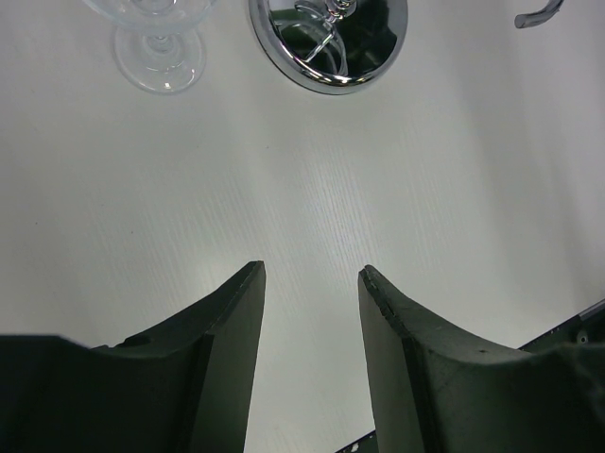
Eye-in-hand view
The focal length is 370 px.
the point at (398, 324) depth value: 0.09 m.
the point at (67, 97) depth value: 0.28 m.
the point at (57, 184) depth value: 0.28 m.
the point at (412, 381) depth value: 0.07 m.
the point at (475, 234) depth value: 0.41 m.
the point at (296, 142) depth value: 0.34 m.
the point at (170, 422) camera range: 0.06 m.
